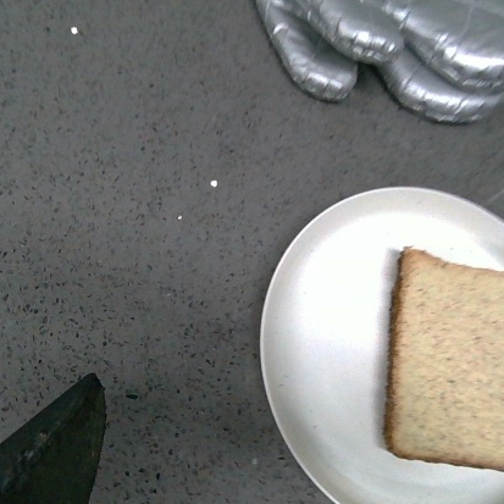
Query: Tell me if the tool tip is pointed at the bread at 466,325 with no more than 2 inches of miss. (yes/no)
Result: no
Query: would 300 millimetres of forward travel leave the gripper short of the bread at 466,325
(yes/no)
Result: no
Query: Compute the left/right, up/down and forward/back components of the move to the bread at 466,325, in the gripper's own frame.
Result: 4.0 inches to the right, 3.0 inches down, 5.5 inches forward
